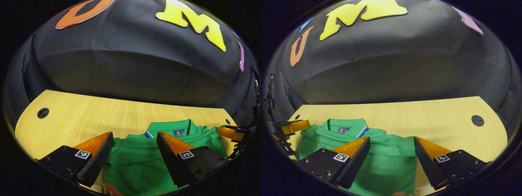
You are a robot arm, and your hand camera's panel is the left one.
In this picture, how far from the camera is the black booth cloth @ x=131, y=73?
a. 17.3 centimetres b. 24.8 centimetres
b.
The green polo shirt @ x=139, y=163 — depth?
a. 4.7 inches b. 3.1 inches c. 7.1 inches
a.
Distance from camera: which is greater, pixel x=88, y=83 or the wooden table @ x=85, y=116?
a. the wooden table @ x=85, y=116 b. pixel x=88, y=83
b.
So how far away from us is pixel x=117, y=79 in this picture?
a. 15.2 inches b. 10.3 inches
b.
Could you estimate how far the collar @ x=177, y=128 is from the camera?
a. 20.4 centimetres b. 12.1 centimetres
a.
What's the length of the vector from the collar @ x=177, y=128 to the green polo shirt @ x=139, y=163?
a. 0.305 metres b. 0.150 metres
b.
